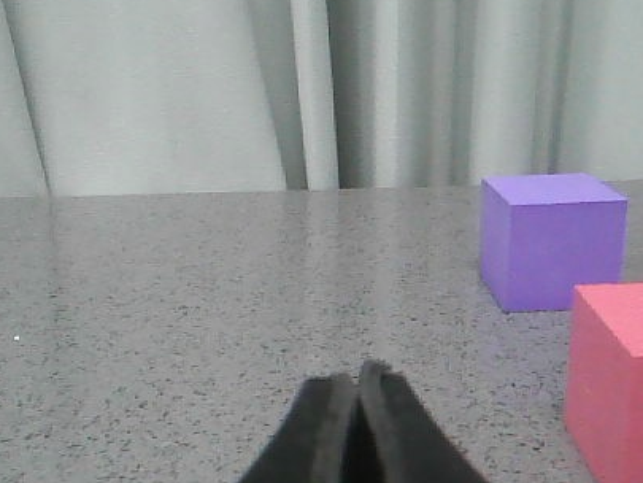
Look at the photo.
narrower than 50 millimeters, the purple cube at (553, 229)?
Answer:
No.
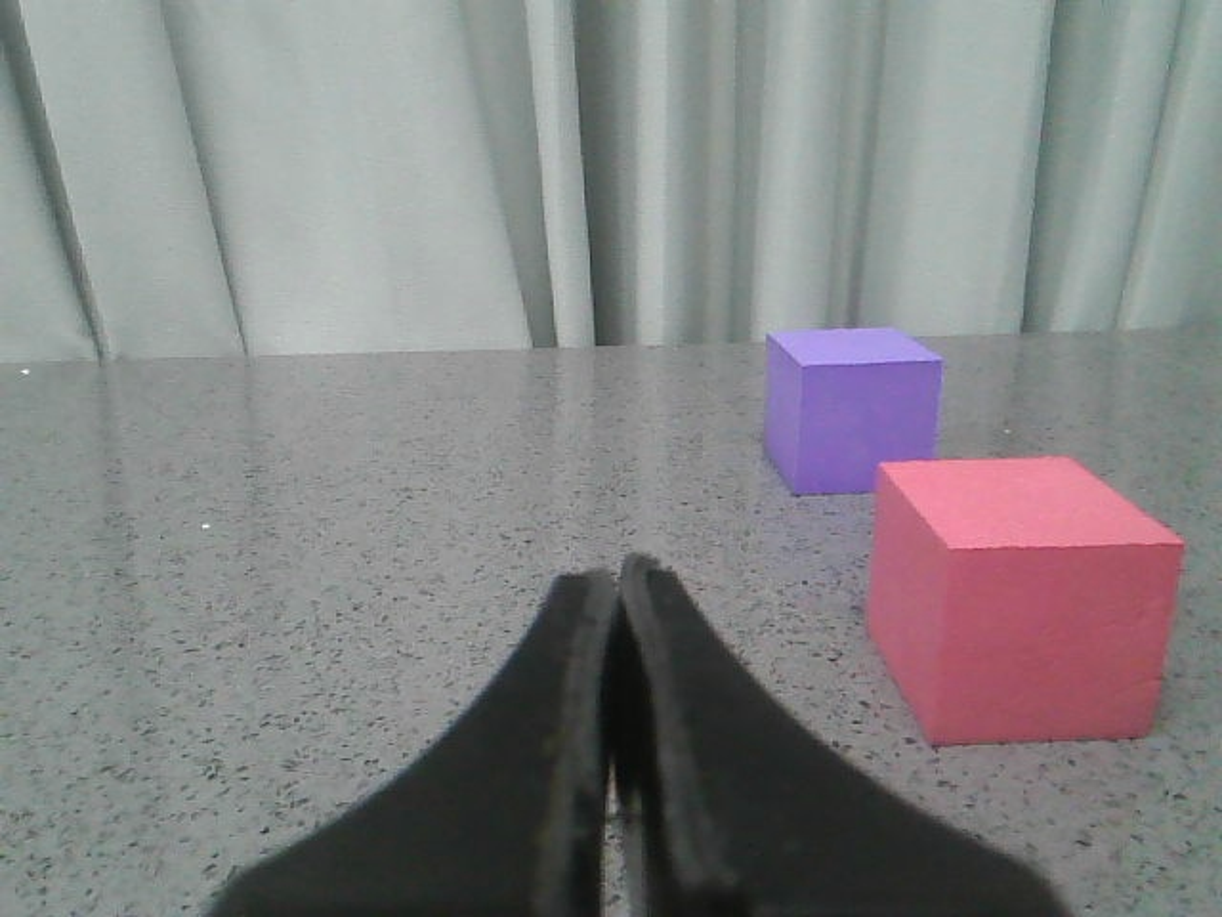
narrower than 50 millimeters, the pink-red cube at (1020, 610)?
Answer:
No.
